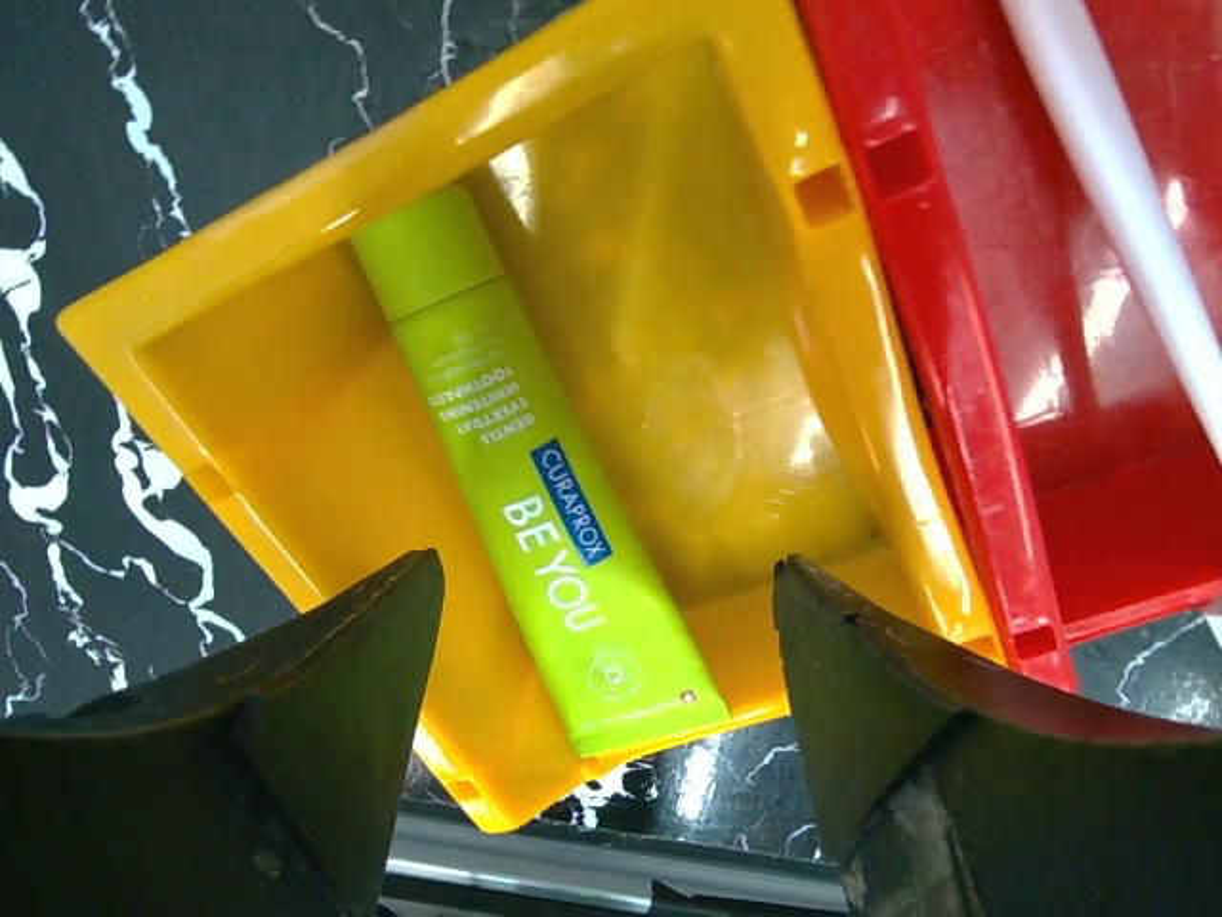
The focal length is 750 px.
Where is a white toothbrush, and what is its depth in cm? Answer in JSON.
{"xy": [1125, 169], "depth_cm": 14.1}
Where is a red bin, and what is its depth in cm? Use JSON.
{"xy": [953, 287], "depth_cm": 10.3}
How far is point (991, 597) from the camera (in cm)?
12.9
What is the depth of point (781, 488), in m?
0.21
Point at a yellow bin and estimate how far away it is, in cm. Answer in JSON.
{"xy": [249, 423], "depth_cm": 14.1}
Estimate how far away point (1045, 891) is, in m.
0.06
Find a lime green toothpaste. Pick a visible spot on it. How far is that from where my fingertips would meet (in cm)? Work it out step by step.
Where the fingertips would meet: pixel (604, 562), depth ≈ 14.9 cm
Lime green toothpaste: pixel (522, 493), depth ≈ 17.0 cm
Forward = object depth - fingertip depth = 17.0 - 14.9 = 2.1 cm
Right of the fingertips ≈ -1.9 cm
Down from the fingertips ≈ -1.3 cm
Straight-line distance = √(forward² + right² + down²) = √(2.1² + (-1.9)² + (-1.3)²) = 3.1 cm
